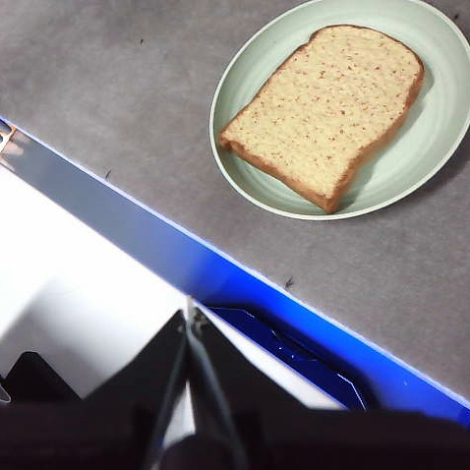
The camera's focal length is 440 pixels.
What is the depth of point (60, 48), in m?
0.533
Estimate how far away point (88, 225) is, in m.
0.439
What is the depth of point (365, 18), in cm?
37.0
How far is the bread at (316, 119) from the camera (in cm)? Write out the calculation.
True size ≈ 13.8 cm
Edges: (273, 176), (384, 34)
Apparent size = √((384 − 273)² + (176 − 34)²) = 180 px
Depth = focal length × true size ÷ apparent size = 440 × 13.8 ÷ 180 = 33.7 cm
